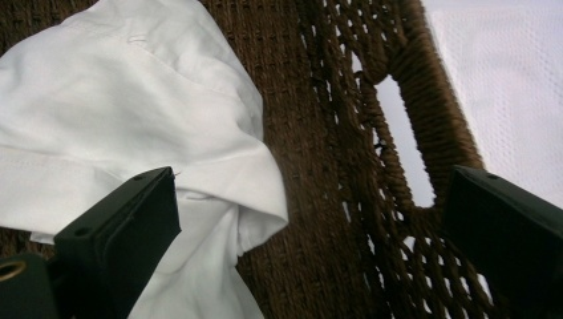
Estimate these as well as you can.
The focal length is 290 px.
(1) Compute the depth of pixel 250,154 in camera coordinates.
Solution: ~155 mm
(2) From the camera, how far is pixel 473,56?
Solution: ~293 mm
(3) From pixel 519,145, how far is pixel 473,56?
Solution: ~100 mm
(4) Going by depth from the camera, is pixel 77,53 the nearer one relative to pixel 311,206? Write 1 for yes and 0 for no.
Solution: 1
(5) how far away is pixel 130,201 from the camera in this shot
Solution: ~68 mm
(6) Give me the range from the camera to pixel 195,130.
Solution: ~153 mm
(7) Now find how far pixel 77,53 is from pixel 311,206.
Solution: ~170 mm
